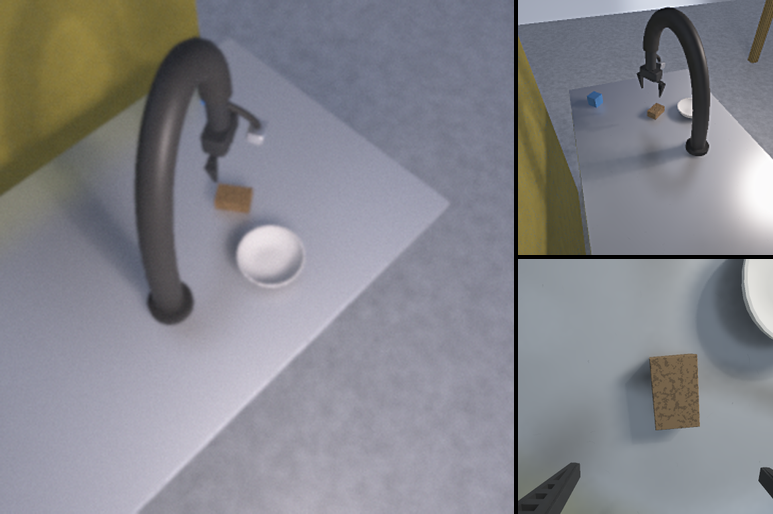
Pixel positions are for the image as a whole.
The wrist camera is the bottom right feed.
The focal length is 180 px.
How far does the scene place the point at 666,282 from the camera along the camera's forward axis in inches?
7.46

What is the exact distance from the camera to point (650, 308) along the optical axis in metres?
0.195

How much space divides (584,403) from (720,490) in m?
0.209

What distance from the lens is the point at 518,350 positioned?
0.209m

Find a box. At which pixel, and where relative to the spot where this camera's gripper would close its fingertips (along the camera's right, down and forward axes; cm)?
(675, 391), offset (1.7, -4.0, 8.4)

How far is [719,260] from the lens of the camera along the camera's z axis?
0.184m

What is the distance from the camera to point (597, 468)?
0.235 m

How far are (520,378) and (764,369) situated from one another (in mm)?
280

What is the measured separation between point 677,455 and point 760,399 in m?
0.121

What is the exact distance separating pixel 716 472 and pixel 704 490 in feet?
0.100

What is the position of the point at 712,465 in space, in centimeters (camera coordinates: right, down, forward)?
(8.6, 10.1, 23.0)

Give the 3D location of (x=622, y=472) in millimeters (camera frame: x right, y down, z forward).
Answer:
(-29, 110, 235)

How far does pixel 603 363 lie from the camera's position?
0.208 m

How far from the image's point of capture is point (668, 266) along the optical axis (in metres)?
0.186

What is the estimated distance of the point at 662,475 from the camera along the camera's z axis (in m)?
0.235
